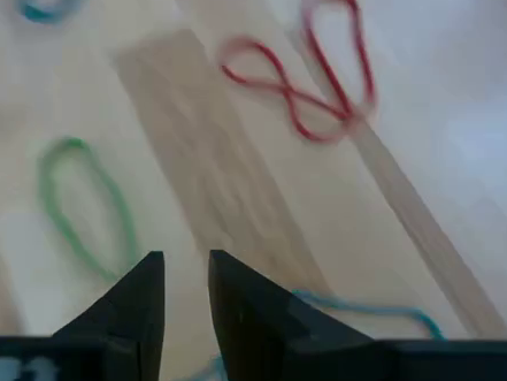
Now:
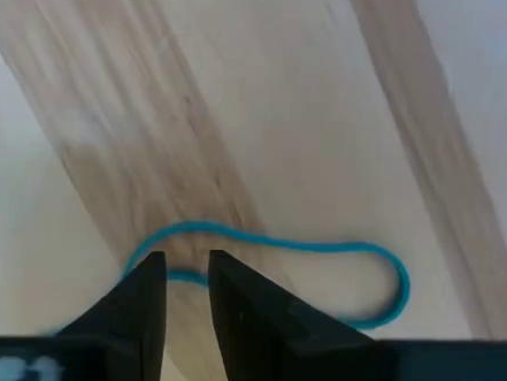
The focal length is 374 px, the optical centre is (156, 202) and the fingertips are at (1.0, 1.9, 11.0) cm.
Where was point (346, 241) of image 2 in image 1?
[393, 306]
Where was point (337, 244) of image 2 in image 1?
[386, 309]
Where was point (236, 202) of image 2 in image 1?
[314, 277]
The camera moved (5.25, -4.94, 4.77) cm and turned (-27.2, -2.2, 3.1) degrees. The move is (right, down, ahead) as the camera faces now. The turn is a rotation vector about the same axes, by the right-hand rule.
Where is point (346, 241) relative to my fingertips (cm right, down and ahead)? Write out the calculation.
In image 1: (393, 306)
Lens distortion: small
Corrected for the turn = (393, 306) rotated by (27.2, 2.2, -3.1) degrees = (412, 111)
Shift in y = 111 - 241 = -130 px
Pixels from centre = 111 - 202 = -91 px
Depth = (focal length * move down - pixels from centre * move ahead) / shift = (374 * (-4.94) - (-91) * 4.77) / (-130) = (-1847.56 - (-434.07)) / (-130) = -1413.49 / (-130) = 10.9 cm
Right of the camera = (x - centre x) * depth / focal length = (346 - 156) * 10.9 / 374 = 5.5 cm
Down from the camera = (y - centre y) * depth / focal length = (241 - 202) * 10.9 / 374 = 1.1 cm
From the fingertips = (right, down, depth) - fingertips = (5.5, 1.1, 10.9) - (1.0, 1.9, 11.0) = (4.5, -0.8, -0.1) cm
Between the fingers? maybe
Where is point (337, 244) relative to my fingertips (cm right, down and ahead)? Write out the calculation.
In image 1: (386, 309)
Lens distortion: small
Corrected for the turn = (386, 309) rotated by (27.2, 2.2, -3.1) degrees = (404, 115)
Shift in y = 115 - 244 = -129 px
Pixels from centre = 115 - 202 = -87 px
Depth = (focal length * move down - pixels from centre * move ahead) / shift = (374 * (-4.94) - (-87) * 4.77) / (-129) = (-1847.56 - (-414.99)) / (-129) = -1432.57 / (-129) = 11.1 cm
Right of the camera = (x - centre x) * depth / focal length = (337 - 156) * 11.1 / 374 = 5.4 cm
Down from the camera = (y - centre y) * depth / focal length = (244 - 202) * 11.1 / 374 = 1.2 cm
From the fingertips = (right, down, depth) - fingertips = (5.4, 1.2, 11.1) - (1.0, 1.9, 11.0) = (4.4, -0.7, 0.1) cm
Between the fingers? maybe
